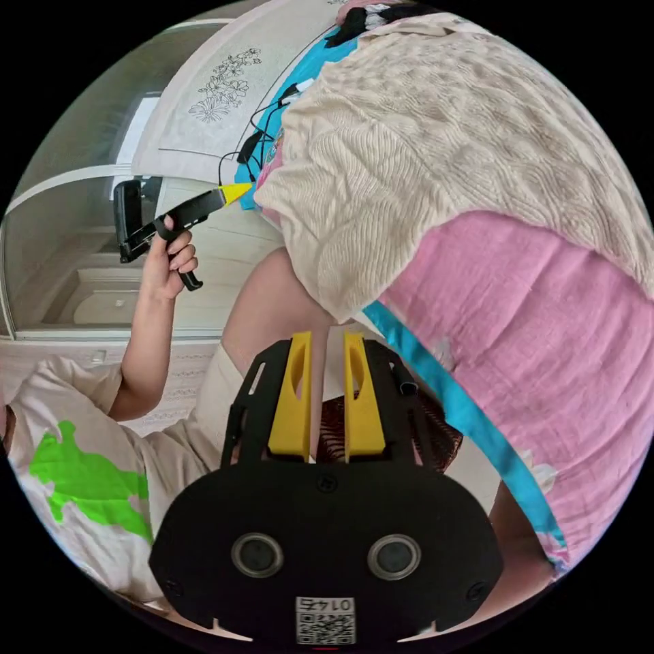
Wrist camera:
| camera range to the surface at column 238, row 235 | 80.7 cm. |
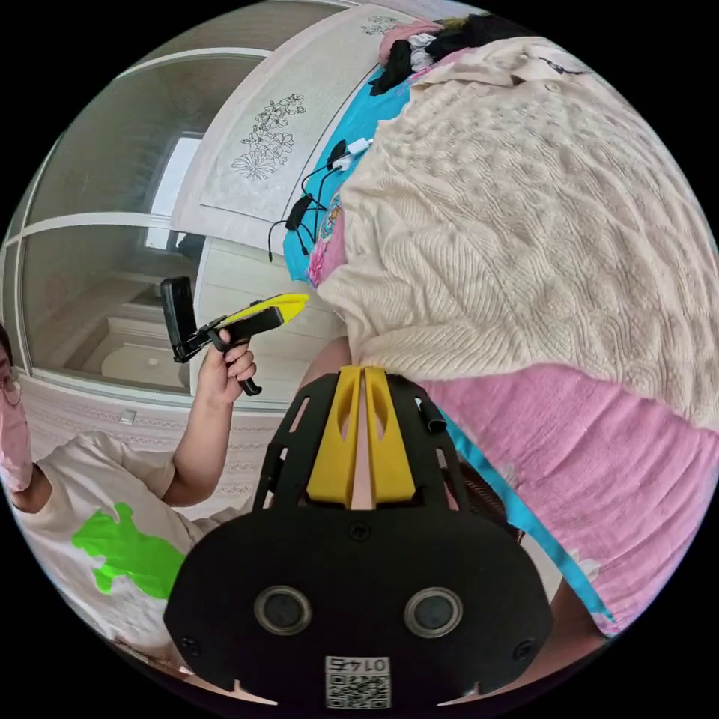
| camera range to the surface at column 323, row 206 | 39.8 cm. |
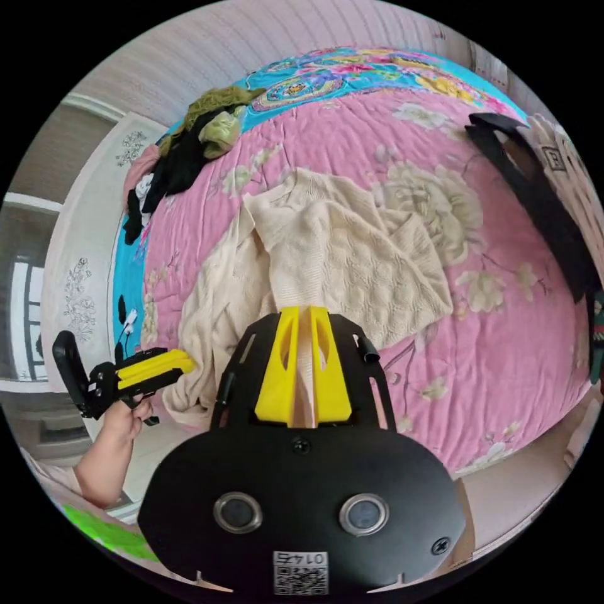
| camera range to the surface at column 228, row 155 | 31.6 cm. |
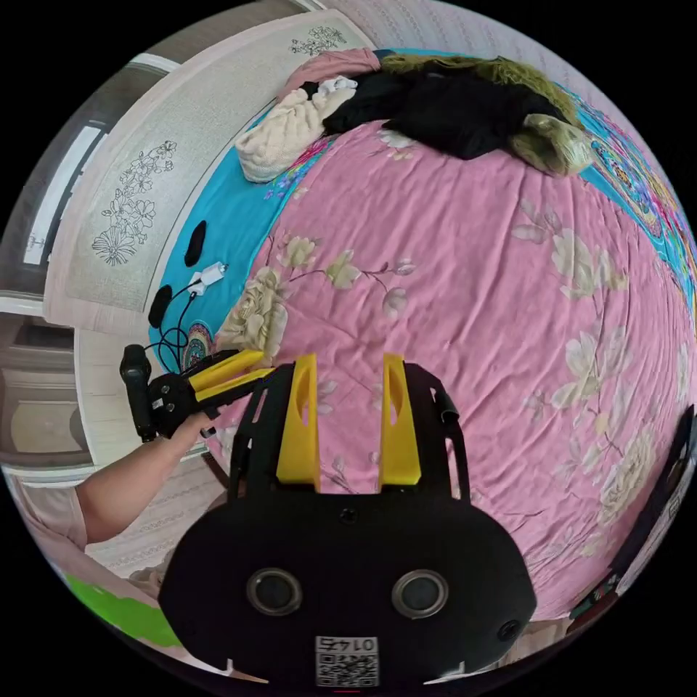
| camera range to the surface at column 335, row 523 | 4.2 cm. |
